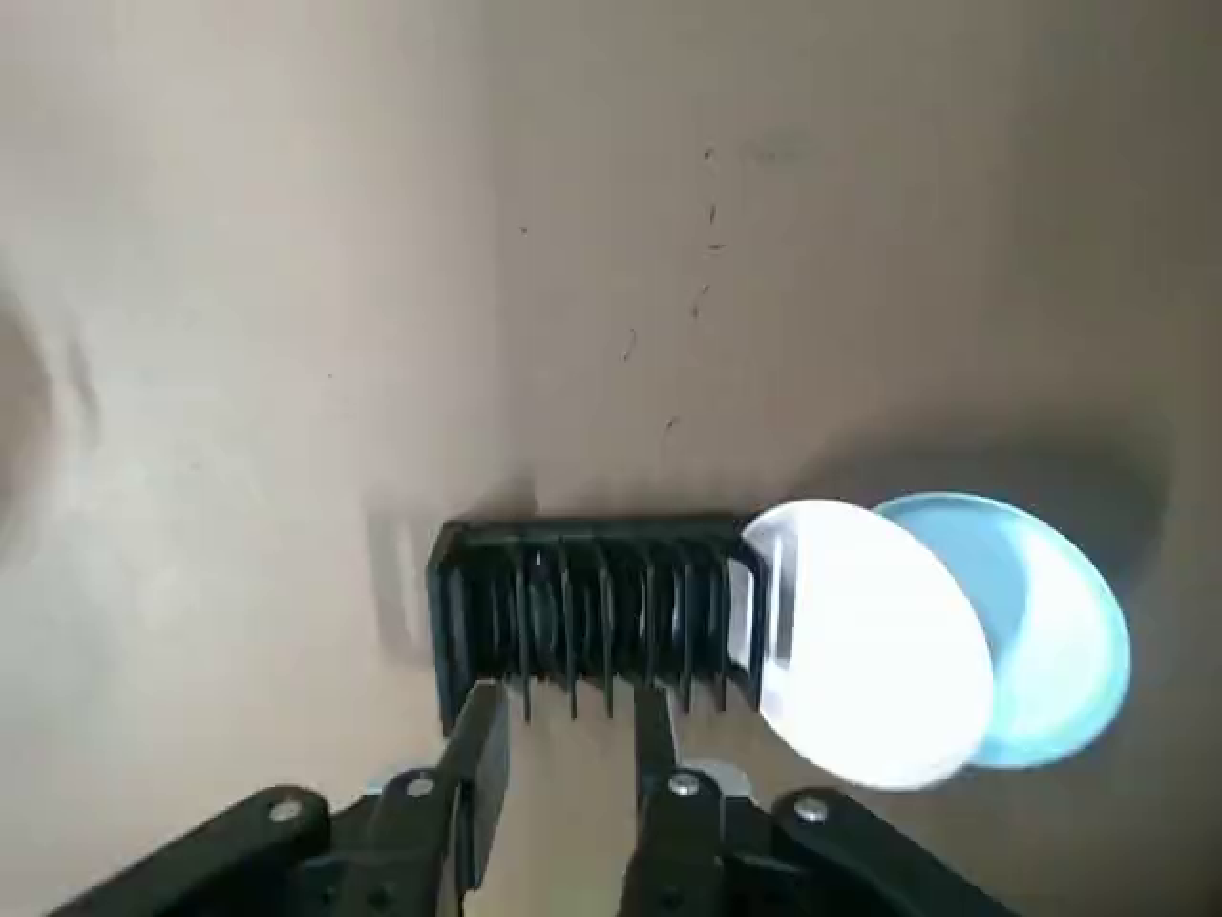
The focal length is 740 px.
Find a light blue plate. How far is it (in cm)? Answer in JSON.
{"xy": [1045, 606], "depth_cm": 46.3}
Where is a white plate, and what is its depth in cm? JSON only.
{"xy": [875, 658], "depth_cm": 47.8}
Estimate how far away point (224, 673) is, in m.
0.53
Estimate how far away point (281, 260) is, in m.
0.46
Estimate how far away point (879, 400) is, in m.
0.50
